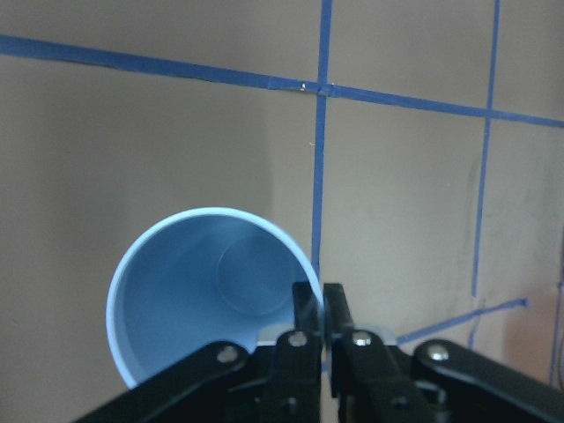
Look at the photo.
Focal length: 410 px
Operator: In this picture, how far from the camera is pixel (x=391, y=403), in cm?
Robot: Its depth is about 8.0 cm.
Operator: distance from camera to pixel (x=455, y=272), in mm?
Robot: The depth is 468 mm.
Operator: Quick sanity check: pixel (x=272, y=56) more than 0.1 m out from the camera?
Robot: yes
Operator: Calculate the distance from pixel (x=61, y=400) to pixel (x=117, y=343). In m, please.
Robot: Just about 0.120 m.
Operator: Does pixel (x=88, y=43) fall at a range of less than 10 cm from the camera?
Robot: no
